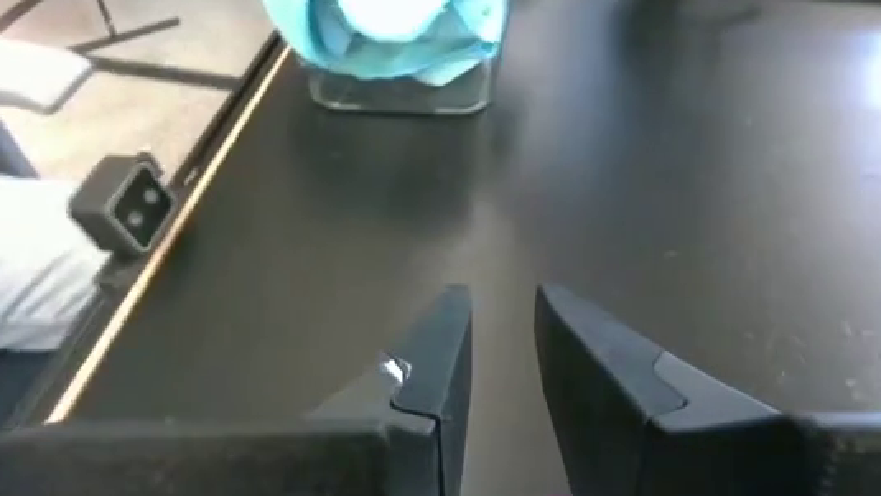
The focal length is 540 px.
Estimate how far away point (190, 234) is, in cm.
35.1
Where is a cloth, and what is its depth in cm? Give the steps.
Position in the image: (23, 262)
Edges: (23, 180), (23, 350)
Size in pixels = 350 − 180 = 170 px
True size ≈ 19.2 cm
Distance from the camera = focal length × true size / size in pixels = 540 × 19.2 / 170 = 61.0 cm
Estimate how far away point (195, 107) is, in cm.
166.8
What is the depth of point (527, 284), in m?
0.332
